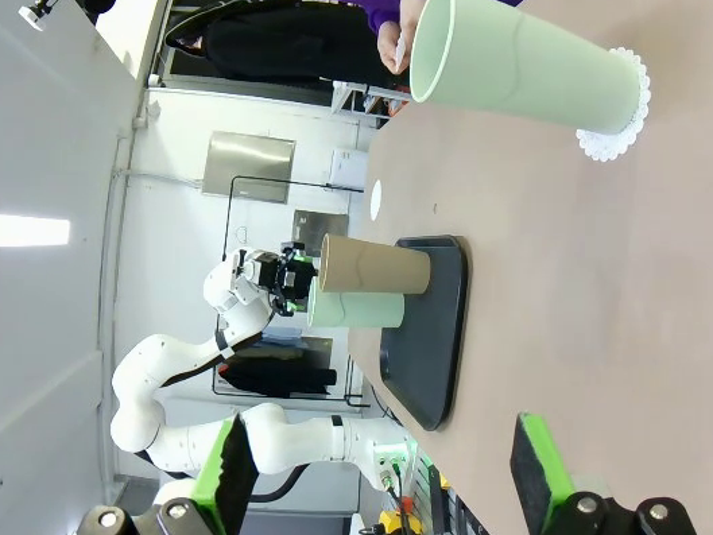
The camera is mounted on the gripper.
### Which object has the greater depth, the spot at (x=702, y=208) or the spot at (x=50, y=514)?
the spot at (x=50, y=514)

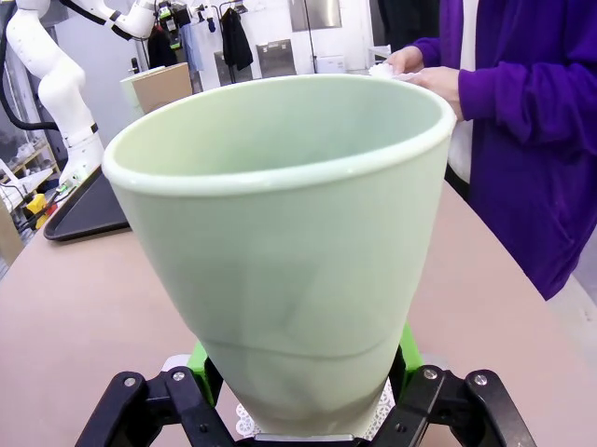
### Which object has the greater depth, the spot at (x=422, y=193) or the spot at (x=492, y=364)?
the spot at (x=492, y=364)

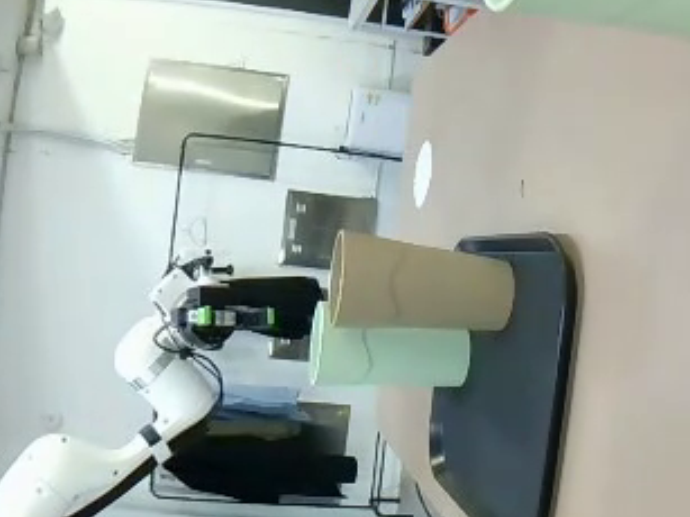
### Which object has the greater depth, the spot at (x=612, y=322) or the spot at (x=221, y=356)?
the spot at (x=221, y=356)

